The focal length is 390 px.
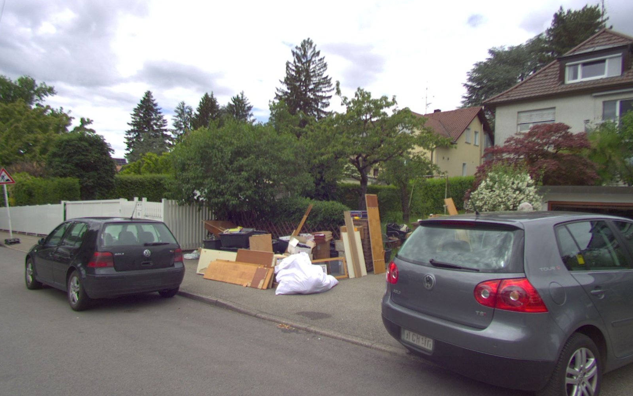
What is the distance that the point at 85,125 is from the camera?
38.6 m

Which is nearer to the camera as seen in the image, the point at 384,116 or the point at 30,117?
the point at 384,116

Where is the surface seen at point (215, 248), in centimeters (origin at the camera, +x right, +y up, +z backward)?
(-267, -131, -1027)

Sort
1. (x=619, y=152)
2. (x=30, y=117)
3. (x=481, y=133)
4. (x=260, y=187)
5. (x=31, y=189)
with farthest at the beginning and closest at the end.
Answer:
1. (x=481, y=133)
2. (x=30, y=117)
3. (x=31, y=189)
4. (x=619, y=152)
5. (x=260, y=187)

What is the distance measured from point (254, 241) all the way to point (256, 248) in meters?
0.15

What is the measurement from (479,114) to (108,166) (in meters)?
33.9

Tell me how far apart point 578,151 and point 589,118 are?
411 inches

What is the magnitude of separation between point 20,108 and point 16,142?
3.96 meters

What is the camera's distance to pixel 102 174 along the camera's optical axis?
90.2ft

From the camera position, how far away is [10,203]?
24815 mm

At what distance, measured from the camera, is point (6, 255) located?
13.4m

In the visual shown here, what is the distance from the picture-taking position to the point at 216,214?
41.4ft

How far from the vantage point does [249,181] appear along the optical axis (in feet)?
32.6

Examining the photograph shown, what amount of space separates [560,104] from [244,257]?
890 inches

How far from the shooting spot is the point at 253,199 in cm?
1022

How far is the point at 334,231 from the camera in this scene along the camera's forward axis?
9515mm

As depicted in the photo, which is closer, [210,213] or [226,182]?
[226,182]

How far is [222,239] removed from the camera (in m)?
10.4

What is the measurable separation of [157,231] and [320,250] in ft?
10.5

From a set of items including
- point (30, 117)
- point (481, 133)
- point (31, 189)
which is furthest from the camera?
point (481, 133)

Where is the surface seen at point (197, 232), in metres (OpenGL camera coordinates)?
(-3.84, -1.08, -12.52)

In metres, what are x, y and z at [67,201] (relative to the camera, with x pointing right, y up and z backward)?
(-11.74, -0.16, -17.91)

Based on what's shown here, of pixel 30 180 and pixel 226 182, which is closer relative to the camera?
pixel 226 182
